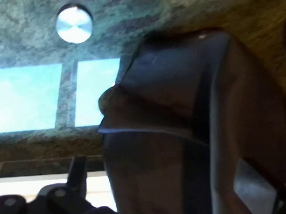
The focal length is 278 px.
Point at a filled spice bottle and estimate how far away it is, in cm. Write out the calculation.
Position in the image: (74, 25)
Opposite edges: (56, 21), (93, 24)
Apparent span = sqrt((93 - 56)^2 + (24 - 21)^2) = 37 px
Actual span: about 4.4 cm
Distance from the camera = focal length * actual span / apparent span = 278 * 4.4 / 37 = 33.1 cm
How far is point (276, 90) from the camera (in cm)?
44.2
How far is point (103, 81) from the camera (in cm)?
50.7
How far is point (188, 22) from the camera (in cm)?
42.7
